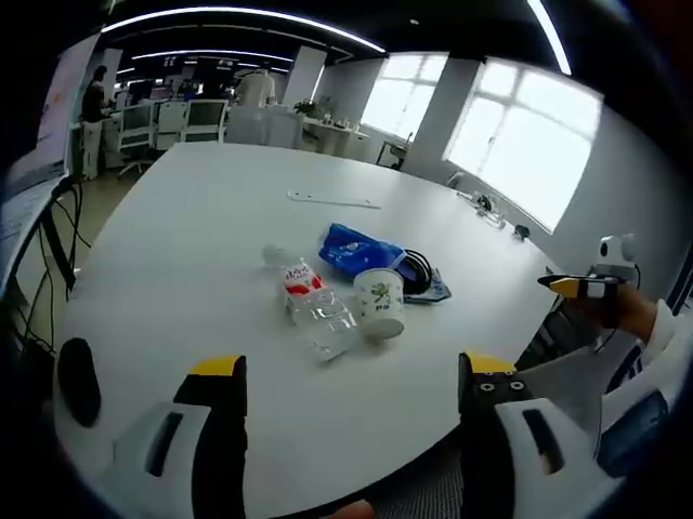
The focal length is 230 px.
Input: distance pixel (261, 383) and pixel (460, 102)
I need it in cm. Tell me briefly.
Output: 340.0 cm or so.
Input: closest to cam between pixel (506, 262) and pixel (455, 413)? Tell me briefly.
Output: Pixel (455, 413) sits closer.
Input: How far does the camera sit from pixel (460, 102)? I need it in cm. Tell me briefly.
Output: I'd say 228.5 cm.
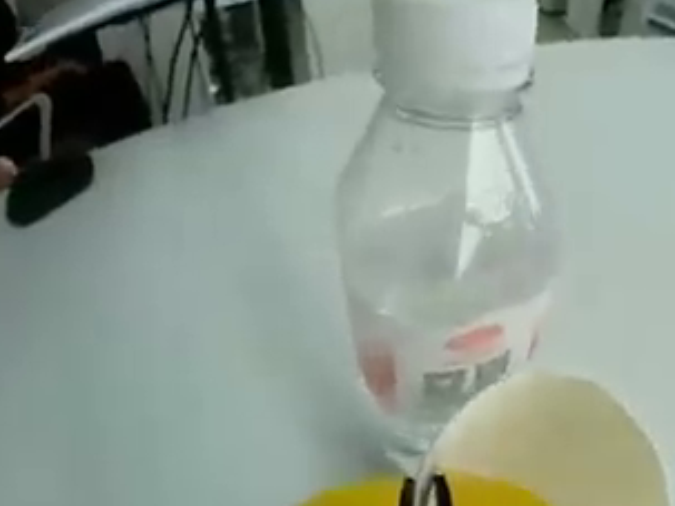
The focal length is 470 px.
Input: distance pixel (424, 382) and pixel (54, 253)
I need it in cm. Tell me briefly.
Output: 32.9 cm or so.
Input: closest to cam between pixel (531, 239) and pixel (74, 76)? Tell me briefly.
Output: Pixel (531, 239) sits closer.
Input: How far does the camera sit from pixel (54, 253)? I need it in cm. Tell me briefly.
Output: I'd say 32.8 cm.
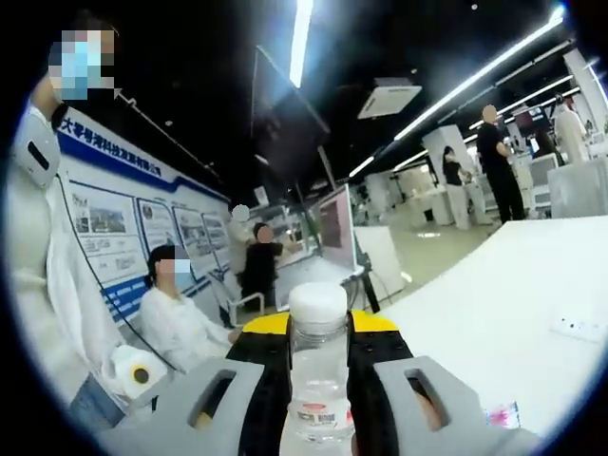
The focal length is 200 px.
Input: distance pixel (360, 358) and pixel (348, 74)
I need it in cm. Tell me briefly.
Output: 303.5 cm or so.
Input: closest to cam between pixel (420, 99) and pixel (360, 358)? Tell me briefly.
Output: Pixel (360, 358) sits closer.
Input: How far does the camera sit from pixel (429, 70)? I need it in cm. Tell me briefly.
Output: I'd say 218.0 cm.
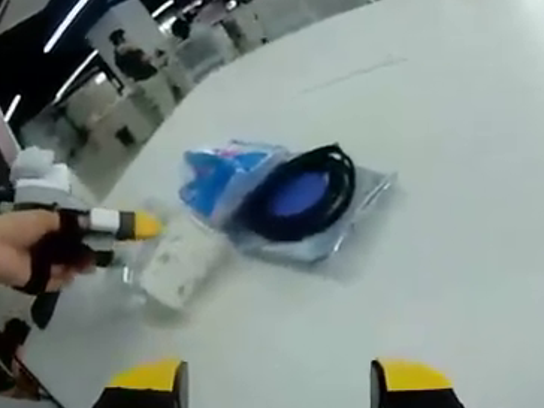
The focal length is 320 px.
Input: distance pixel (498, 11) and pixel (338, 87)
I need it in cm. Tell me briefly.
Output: 41.3 cm or so.
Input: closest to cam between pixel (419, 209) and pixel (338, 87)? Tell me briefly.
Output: Pixel (419, 209) sits closer.
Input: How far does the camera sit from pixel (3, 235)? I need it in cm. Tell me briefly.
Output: I'd say 22.3 cm.
